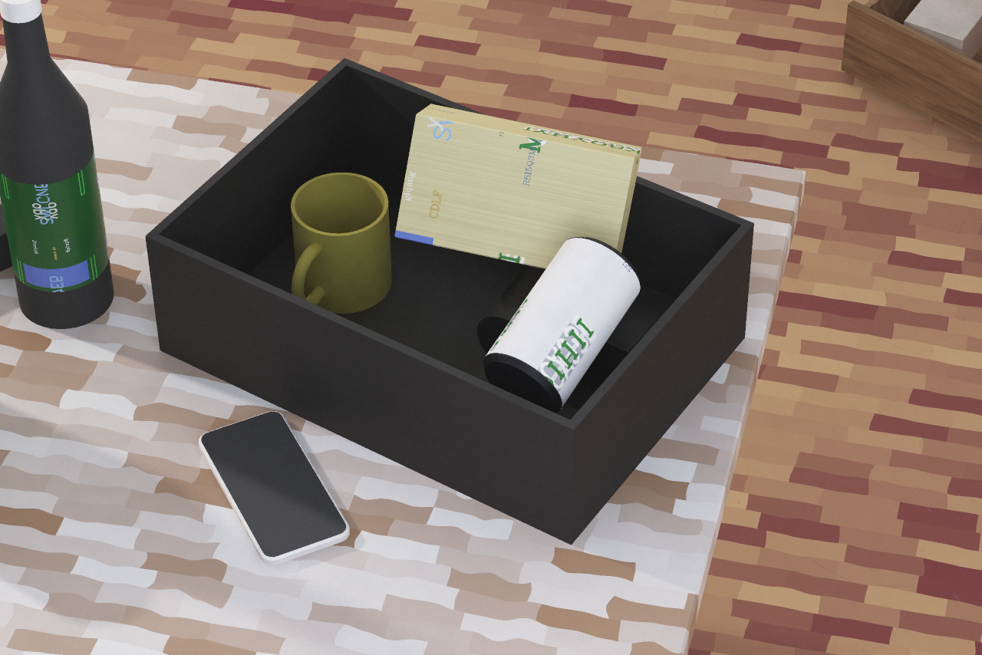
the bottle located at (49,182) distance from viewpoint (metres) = 2.00
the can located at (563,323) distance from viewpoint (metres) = 1.89
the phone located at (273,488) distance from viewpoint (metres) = 1.97
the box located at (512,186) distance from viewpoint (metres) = 1.98
